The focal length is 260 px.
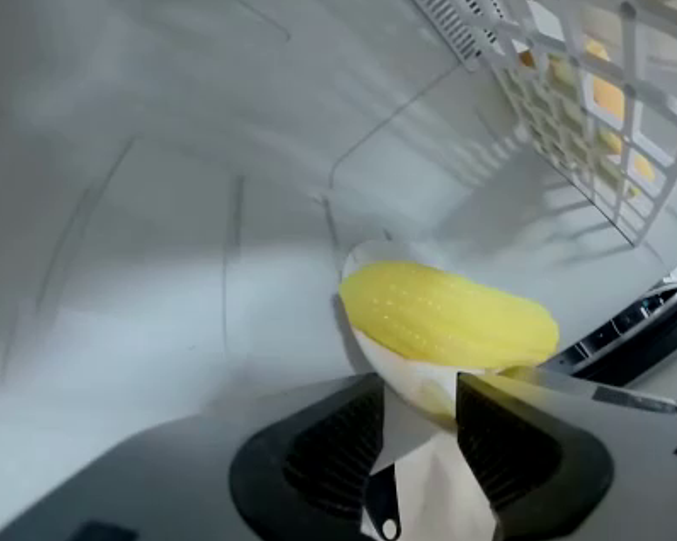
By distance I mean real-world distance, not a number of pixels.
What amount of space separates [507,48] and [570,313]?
0.715ft

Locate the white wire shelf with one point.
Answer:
[621, 63]

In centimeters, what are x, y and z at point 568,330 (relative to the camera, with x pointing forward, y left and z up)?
(16.4, -19.6, -6.0)

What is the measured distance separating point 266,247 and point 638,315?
280 millimetres

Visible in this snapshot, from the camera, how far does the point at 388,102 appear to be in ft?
0.535

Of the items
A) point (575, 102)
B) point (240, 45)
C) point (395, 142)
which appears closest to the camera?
point (575, 102)

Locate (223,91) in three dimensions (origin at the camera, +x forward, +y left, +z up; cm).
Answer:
(13.5, 7.5, 10.2)

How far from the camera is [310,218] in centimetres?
16.2

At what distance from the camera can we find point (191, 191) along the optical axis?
0.384ft

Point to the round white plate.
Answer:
[381, 358]

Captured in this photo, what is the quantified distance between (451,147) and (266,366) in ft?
0.727

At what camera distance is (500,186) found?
224 millimetres

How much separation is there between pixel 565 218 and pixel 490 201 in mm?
82

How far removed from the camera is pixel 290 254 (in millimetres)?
135

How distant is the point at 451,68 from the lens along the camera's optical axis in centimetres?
14.4

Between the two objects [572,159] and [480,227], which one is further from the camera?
[480,227]

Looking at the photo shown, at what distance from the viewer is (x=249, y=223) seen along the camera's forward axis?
0.130 m

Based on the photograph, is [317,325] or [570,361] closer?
[317,325]

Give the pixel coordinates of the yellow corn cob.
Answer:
[448, 313]

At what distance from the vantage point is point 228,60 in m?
0.122
